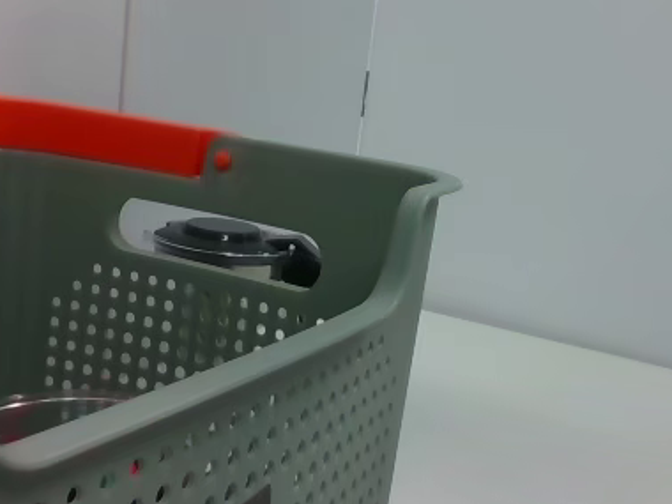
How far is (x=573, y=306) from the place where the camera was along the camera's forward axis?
93.3 centimetres

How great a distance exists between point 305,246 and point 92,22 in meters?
0.18

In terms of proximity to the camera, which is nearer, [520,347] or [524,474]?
[524,474]

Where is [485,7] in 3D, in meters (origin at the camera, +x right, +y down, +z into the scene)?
(0.130, -0.212, 0.936)

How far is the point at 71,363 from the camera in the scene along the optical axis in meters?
0.52

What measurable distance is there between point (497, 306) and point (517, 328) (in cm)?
2.5

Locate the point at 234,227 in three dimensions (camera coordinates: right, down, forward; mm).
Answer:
(-60, -15, 638)

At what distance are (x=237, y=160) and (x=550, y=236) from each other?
1.672 ft

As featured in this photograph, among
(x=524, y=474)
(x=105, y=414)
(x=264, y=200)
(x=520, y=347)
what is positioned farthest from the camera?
(x=520, y=347)

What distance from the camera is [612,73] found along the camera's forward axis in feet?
2.93

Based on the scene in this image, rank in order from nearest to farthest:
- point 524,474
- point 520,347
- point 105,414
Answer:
point 105,414, point 524,474, point 520,347

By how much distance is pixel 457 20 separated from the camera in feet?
3.12

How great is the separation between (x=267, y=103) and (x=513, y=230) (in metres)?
0.24

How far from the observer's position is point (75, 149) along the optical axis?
512 millimetres

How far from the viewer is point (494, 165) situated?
3.120 ft

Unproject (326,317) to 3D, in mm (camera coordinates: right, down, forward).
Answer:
(-4, 29, 468)

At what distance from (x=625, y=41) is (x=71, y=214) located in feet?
1.77

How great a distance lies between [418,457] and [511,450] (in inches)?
2.65

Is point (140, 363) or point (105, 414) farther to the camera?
point (140, 363)

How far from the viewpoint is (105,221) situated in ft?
1.68

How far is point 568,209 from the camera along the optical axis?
92.4 cm

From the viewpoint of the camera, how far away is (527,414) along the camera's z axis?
0.73 meters
